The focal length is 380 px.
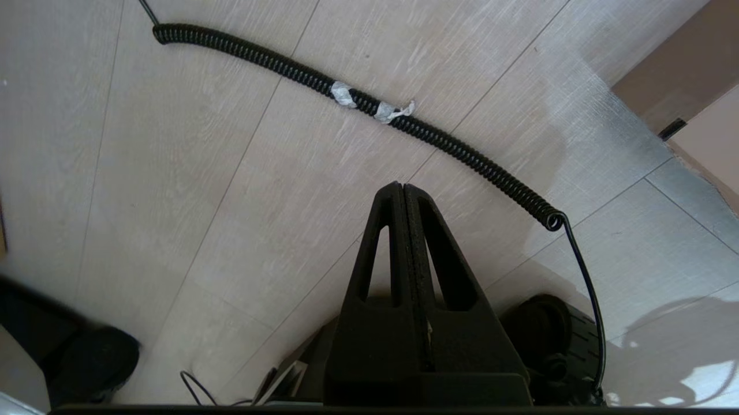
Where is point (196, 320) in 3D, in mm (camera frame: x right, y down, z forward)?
(-374, 235, 801)

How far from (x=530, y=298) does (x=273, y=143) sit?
42.4 cm

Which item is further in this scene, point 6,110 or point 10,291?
point 10,291

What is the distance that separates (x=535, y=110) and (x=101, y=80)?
56.6cm

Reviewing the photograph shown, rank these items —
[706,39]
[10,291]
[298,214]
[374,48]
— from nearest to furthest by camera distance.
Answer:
[706,39] < [374,48] < [298,214] < [10,291]

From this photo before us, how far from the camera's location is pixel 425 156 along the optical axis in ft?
1.51

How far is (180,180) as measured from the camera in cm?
58.5

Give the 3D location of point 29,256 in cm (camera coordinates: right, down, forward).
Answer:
(-76.6, 10.2, 83.4)

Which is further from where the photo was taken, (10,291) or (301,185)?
(10,291)

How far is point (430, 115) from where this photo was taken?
425 mm

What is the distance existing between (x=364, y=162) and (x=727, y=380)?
61.9 cm

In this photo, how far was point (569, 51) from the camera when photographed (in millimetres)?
354

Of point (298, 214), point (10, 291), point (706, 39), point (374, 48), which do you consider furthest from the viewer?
point (10, 291)

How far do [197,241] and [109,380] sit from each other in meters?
0.53

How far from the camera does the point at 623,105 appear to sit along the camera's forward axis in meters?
0.37

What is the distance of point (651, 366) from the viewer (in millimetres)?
562

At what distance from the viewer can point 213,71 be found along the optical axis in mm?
465

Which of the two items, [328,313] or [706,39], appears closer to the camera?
[706,39]

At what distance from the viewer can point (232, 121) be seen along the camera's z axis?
1.641 feet

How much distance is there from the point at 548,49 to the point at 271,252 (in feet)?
1.59

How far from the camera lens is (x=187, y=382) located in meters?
0.99

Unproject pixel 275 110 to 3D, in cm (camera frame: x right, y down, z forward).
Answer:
(-12.0, -12.8, 47.5)

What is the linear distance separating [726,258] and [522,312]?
0.789 feet
